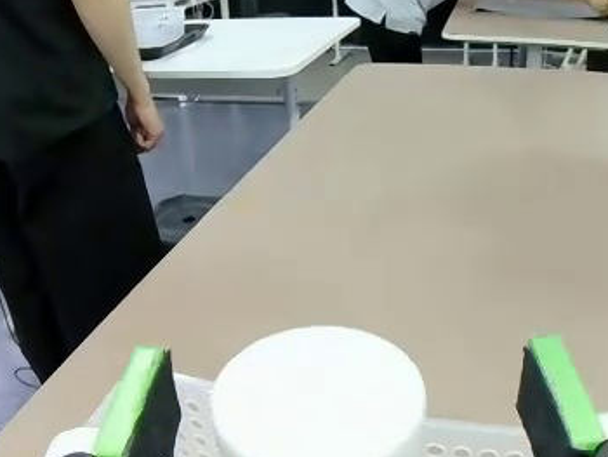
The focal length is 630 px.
Which one is closer to the lens, pixel (122, 259) or pixel (588, 291), in this image?
Pixel (588, 291).
Which one is deeper in the image, pixel (171, 207) or pixel (155, 13)?
Pixel (171, 207).
How distant is pixel (563, 252) from pixel (155, 13)? Give it in mm.
~1217 millimeters.
Measure how far pixel (588, 291) and pixel (122, 259) are from each other. Give it in mm.
~854 millimeters.
